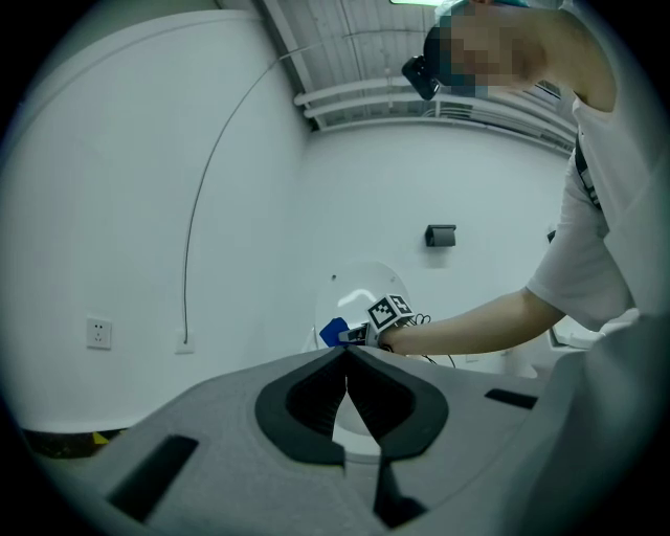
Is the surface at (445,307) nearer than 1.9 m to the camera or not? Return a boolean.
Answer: true
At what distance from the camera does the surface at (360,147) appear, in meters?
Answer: 1.31 m
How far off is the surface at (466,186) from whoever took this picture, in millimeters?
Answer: 942 mm
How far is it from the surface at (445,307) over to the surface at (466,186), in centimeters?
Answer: 94 cm
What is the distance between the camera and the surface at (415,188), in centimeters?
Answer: 104 cm
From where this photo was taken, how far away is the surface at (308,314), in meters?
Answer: 0.97 m
